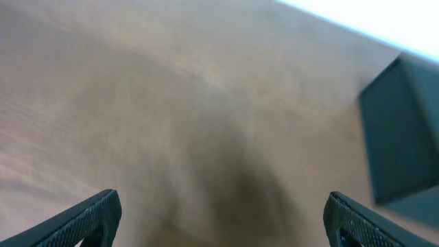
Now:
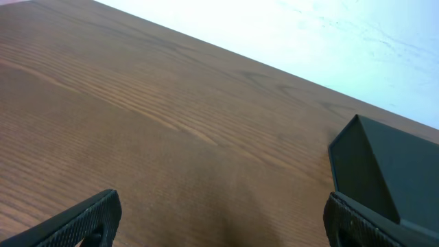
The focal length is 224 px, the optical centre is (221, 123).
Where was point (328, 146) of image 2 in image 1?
[359, 92]
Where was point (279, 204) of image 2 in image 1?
[302, 154]
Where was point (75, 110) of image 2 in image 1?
[69, 51]
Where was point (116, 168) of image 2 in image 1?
[119, 115]
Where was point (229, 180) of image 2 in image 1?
[246, 129]
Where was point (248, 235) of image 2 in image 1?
[267, 187]
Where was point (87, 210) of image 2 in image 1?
on the gripper
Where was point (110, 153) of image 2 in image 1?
[111, 98]
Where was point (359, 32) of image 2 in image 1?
out of view
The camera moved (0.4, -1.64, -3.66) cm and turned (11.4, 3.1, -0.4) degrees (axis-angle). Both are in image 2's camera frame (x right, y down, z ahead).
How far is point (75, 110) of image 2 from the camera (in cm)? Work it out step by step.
In image 1: (69, 51)
Lens distortion: small
Corrected for the turn = (69, 51) rotated by (-11.4, -3.1, 0.4) degrees = (58, 95)
Shift in x = 58 − 75 = -17 px
Pixels from centre = 58 − 221 = -163 px
Depth = (focal length × move right − pixels from centre × move ahead) / shift = (224 × 0.4 − (-163) × (-3.66)) / (-17) = (89.6 − 596.58) / (-17) = -506.98 / (-17) = 29.8 cm
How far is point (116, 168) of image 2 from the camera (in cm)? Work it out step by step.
In image 1: (119, 115)
Lens distortion: small
Corrected for the turn = (119, 115) rotated by (-11.4, -3.1, 0.4) degrees = (102, 160)
Shift in x = 102 − 116 = -14 px
Pixels from centre = 102 − 221 = -119 px
Depth = (focal length × move right − pixels from centre × move ahead) / shift = (224 × 0.4 − (-119) × (-3.66)) / (-14) = (89.6 − 435.54) / (-14) = -345.94 / (-14) = 24.7 cm
